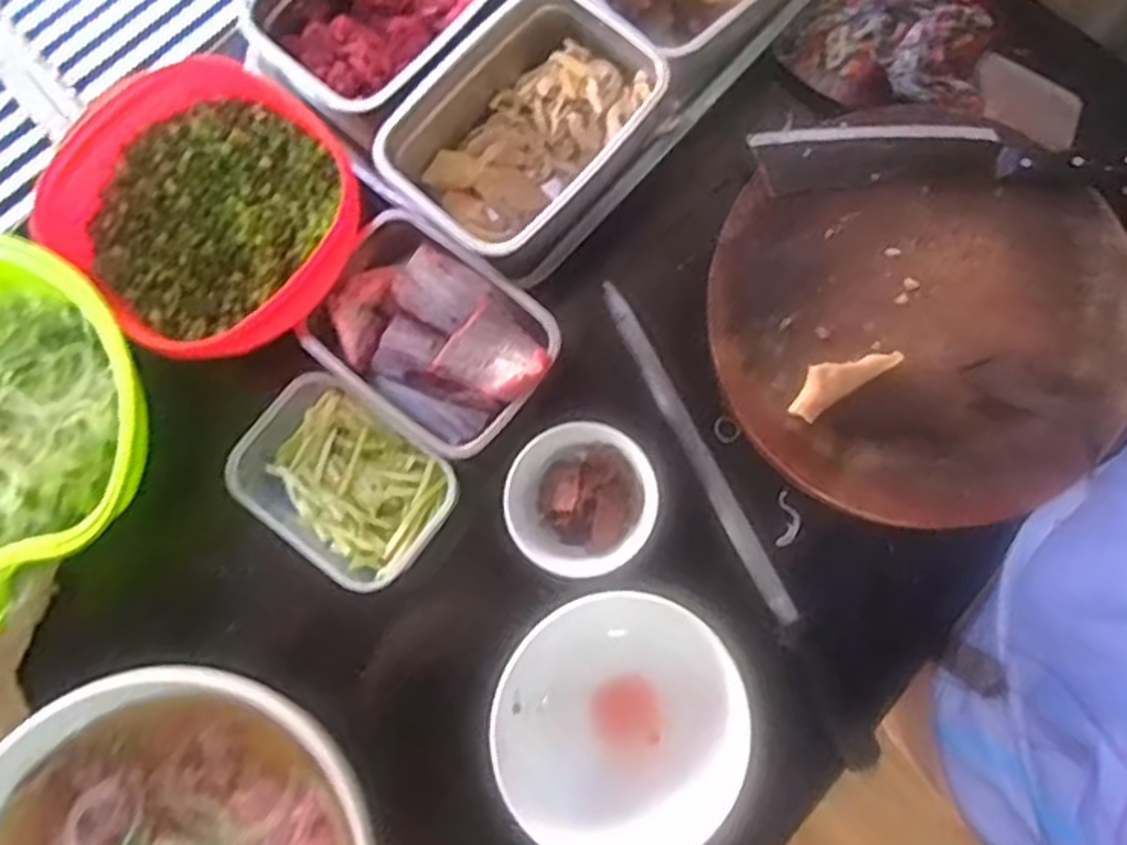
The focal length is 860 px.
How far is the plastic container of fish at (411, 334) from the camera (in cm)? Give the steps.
Edge pixels: (344, 267), (529, 398)
True size across the view ≈ 17.4 cm
Size in pixels = sqrt((529 - 344)^2 + (398 - 267)^2) = 227 px
Depth = focal length * true size / size in pixels = 860 * 17.4 / 227 = 65.9 cm
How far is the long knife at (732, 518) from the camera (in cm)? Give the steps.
Edge pixels: (607, 281), (869, 767)
True size across the view ≈ 42.1 cm
Size in pixels = sqrt((869 - 607)^2 + (767 - 281)^2) = 552 px
Depth = focal length * true size / size in pixels = 860 * 42.1 / 552 = 65.6 cm
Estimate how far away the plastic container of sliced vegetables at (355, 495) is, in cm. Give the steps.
Edge pixels: (259, 416), (427, 546)
True size across the view ≈ 15.7 cm
Size in pixels = sqrt((427 - 259)^2 + (546 - 416)^2) = 212 px
Depth = focal length * true size / size in pixels = 860 * 15.7 / 212 = 63.7 cm
